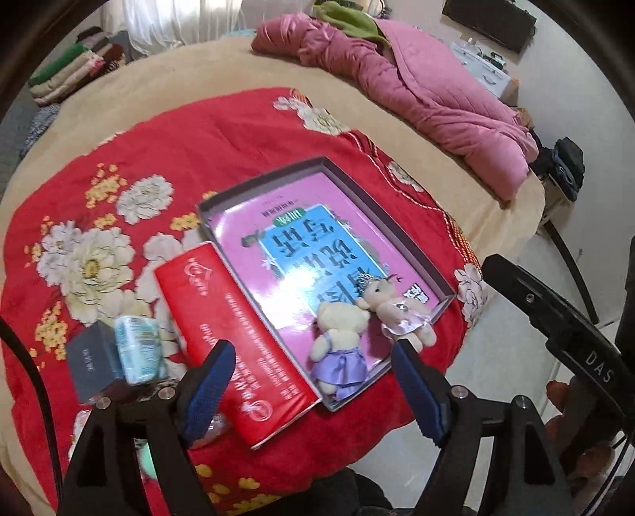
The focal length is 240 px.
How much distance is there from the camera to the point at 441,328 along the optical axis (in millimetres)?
306

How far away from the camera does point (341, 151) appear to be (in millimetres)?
416

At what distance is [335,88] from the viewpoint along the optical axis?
0.607 metres

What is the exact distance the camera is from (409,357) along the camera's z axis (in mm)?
96

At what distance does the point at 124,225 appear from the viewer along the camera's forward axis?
0.963ft

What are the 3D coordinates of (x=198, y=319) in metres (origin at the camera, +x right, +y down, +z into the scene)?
(-0.095, 0.034, 0.182)

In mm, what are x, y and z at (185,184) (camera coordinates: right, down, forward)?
(-215, -154, 343)

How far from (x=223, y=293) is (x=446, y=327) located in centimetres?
29.3

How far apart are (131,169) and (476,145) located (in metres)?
0.783

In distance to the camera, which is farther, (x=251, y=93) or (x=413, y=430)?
(x=413, y=430)

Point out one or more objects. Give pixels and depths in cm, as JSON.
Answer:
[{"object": "tray", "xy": [381, 206], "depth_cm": 33.9}, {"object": "red blanket", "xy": [238, 151], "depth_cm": 39.1}]

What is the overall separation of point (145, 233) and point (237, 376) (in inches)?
10.62

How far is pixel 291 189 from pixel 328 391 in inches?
11.46

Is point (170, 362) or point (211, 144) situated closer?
point (170, 362)

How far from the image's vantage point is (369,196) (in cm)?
34.7

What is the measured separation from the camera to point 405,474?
64.7 cm

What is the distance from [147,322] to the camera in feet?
0.748

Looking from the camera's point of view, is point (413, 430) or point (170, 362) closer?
point (170, 362)
